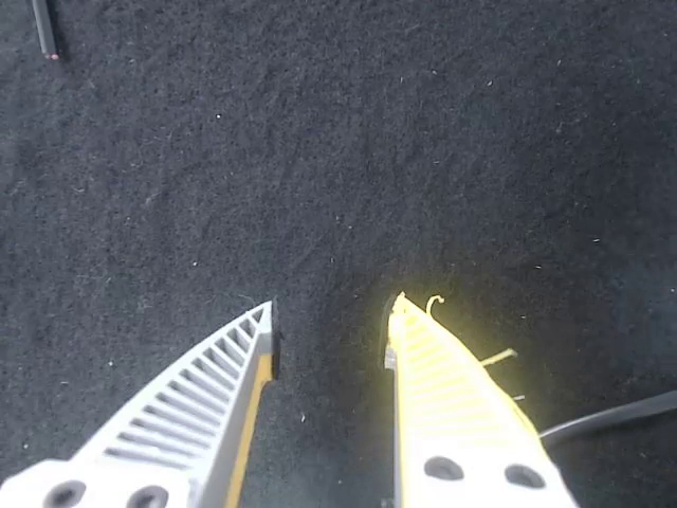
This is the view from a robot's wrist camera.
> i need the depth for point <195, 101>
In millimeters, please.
Approximately 169 millimeters.
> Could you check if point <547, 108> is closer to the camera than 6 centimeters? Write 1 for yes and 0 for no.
0
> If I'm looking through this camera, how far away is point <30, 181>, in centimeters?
Approximately 16.8 centimeters.
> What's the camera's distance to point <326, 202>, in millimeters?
Approximately 160 millimeters.
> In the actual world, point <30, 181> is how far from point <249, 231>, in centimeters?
Approximately 8.0 centimeters.
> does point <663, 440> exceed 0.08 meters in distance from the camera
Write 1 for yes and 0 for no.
1
